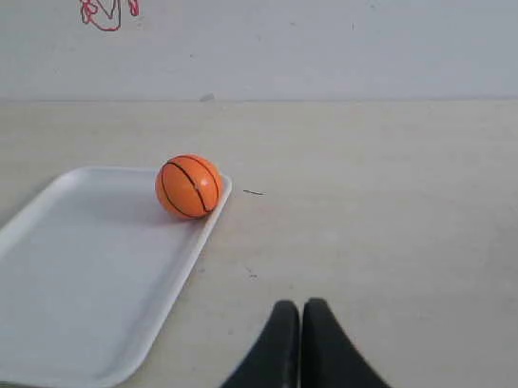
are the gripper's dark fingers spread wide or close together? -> close together
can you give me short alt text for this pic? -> small orange basketball in a white tray
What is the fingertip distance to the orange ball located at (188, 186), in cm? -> 31.3 centimeters.
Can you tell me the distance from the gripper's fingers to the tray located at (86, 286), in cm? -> 31.5 centimeters.
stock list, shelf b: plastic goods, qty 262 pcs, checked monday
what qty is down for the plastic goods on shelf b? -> 262 pcs
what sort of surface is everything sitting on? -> a pale, wood-look tabletop
